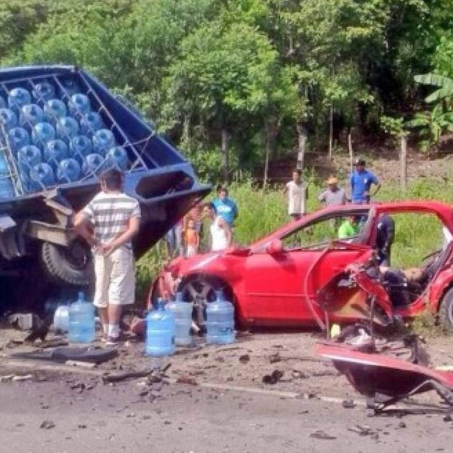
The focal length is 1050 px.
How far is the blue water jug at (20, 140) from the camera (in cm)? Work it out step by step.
Edges: (16, 126), (16, 152)
Actual size ≈ 27.4 cm
Size in the image = 152 - 126 = 26 px
Depth = focal length · actual size / size in the image = 1050 · 27.4 / 26 = 1106.5 cm
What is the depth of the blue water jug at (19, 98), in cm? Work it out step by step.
Edges: (7, 98), (31, 98)
Actual size ≈ 26.4 cm
Size in the image = 31 - 7 = 24 px
Depth = focal length · actual size / size in the image = 1050 · 26.4 / 24 = 1155.0 cm
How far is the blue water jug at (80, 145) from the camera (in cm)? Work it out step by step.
Edges: (81, 134), (81, 159)
Actual size ≈ 27.8 cm
Size in the image = 159 - 134 = 25 px
Depth = focal length · actual size / size in the image = 1050 · 27.8 / 25 = 1167.6 cm
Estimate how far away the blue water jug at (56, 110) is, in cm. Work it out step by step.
Edges: (54, 98), (54, 122)
Actual size ≈ 27.2 cm
Size in the image = 122 - 98 = 24 px
Depth = focal length · actual size / size in the image = 1050 · 27.2 / 24 = 1190.0 cm
